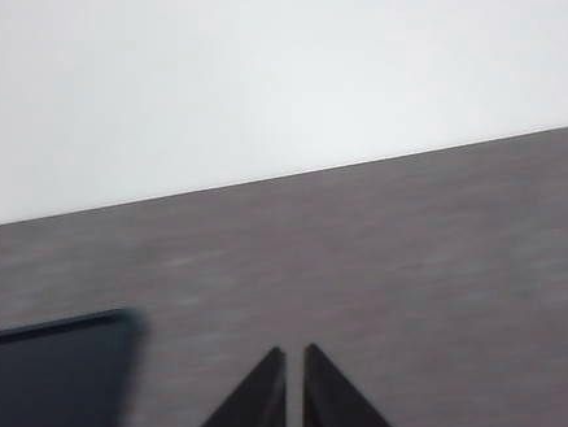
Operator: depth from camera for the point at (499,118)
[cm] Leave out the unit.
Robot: 73.7
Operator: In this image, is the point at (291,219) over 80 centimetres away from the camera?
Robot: No
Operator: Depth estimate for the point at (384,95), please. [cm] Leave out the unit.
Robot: 71.7
